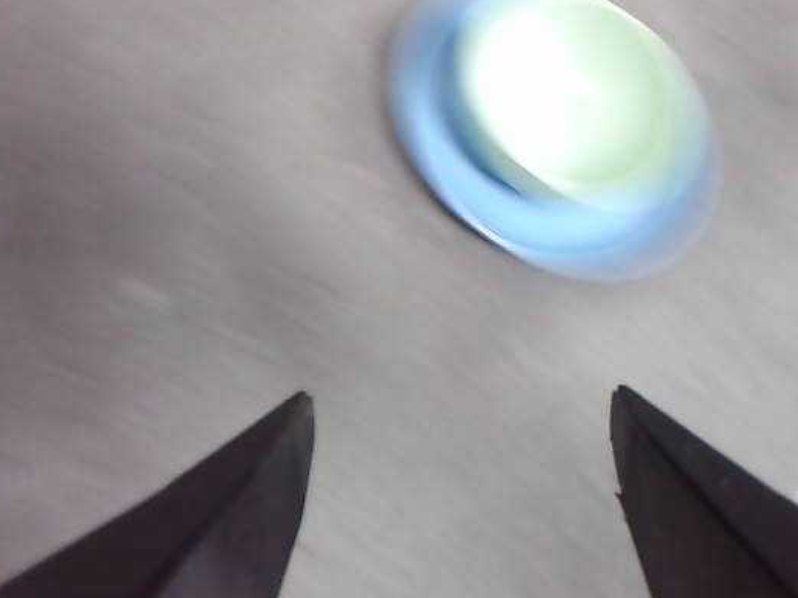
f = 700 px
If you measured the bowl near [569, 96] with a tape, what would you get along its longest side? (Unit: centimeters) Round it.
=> ~23 centimeters.
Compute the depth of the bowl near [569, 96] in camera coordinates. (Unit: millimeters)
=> ~453 millimeters.
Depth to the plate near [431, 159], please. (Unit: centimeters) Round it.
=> ~39 centimeters.
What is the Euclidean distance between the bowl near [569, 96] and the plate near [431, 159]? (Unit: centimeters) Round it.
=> ~12 centimeters.
